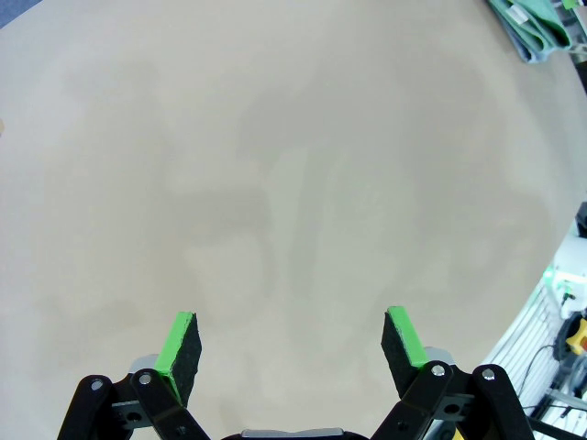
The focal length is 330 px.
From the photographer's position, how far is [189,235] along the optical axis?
24.1 cm

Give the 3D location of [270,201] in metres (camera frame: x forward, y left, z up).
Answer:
(0.262, 0.018, 0.019)

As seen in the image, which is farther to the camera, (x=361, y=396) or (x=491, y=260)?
(x=491, y=260)

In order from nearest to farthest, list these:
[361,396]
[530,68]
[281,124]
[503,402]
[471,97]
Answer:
1. [503,402]
2. [281,124]
3. [361,396]
4. [471,97]
5. [530,68]

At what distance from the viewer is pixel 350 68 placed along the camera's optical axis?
288mm

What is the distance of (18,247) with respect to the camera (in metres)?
0.195

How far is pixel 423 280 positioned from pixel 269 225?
16.7cm

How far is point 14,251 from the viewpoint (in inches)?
7.60

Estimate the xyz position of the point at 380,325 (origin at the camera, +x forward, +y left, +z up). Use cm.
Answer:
(29.6, -8.2, -9.5)

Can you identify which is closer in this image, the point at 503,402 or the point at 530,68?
the point at 503,402

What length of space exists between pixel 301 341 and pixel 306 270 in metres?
0.061

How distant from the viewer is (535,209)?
15.24 inches

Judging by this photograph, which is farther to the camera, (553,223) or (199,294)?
(553,223)

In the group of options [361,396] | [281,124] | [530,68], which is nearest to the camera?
[281,124]

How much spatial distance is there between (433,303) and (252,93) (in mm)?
267

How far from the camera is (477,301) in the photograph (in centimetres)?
34.1

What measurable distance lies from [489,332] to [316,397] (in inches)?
9.37

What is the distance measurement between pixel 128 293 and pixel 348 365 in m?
0.199

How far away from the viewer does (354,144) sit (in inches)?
11.32

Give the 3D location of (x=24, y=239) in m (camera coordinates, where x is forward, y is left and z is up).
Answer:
(0.196, 0.206, -0.011)

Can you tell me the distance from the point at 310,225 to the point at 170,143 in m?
0.130

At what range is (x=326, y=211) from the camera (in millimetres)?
278

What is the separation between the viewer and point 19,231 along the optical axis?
0.195 metres
